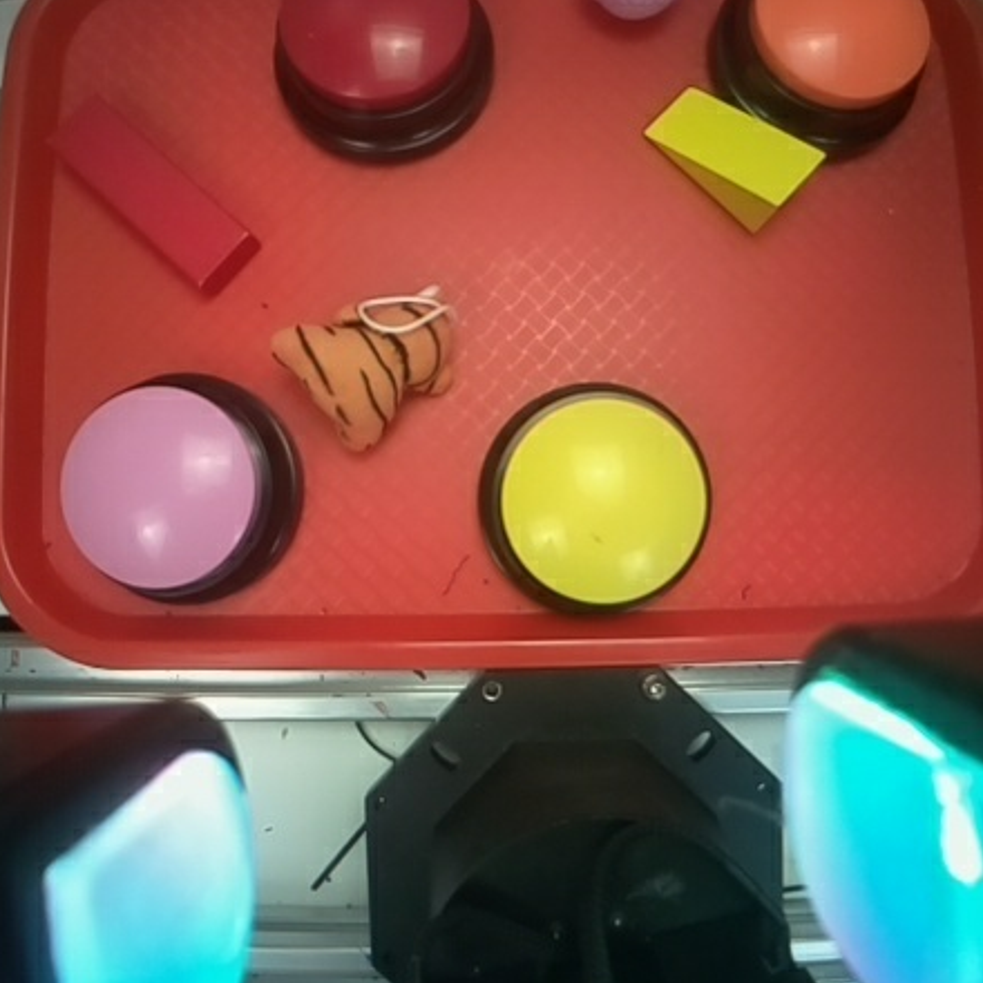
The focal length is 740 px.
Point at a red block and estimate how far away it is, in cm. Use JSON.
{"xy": [150, 191], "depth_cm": 27.2}
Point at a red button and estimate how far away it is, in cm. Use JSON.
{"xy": [380, 41], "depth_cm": 25.5}
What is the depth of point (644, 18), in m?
0.289
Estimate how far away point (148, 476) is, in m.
0.245
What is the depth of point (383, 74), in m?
0.259
